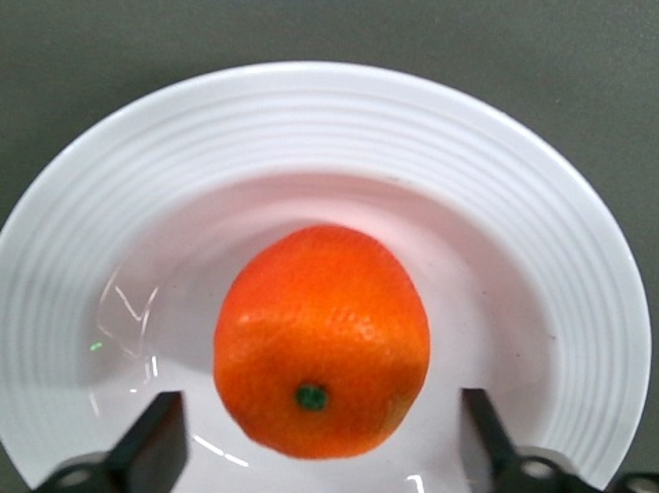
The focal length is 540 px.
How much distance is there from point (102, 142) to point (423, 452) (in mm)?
163

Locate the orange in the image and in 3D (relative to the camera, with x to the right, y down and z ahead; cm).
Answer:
(321, 340), at (-0.2, 2.4, 13.8)

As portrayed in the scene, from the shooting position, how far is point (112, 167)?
15.3 centimetres

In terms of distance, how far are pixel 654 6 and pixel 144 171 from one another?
162 mm

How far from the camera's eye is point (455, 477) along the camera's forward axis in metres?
0.213

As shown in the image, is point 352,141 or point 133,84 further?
point 133,84

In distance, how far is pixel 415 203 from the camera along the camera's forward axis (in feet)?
0.535

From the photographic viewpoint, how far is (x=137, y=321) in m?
0.193

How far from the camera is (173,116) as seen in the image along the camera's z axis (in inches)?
5.76

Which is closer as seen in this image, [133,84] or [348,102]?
[348,102]

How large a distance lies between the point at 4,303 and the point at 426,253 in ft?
0.438

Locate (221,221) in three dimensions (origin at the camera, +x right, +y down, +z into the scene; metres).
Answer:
(-0.035, -0.008, 0.175)

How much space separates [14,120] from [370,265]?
5.04 inches

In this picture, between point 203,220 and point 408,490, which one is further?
point 408,490

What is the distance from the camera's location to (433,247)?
17.4cm

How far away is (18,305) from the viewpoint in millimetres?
173

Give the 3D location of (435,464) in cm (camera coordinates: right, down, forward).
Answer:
(4.3, 8.7, 21.4)

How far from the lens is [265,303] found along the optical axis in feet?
0.471
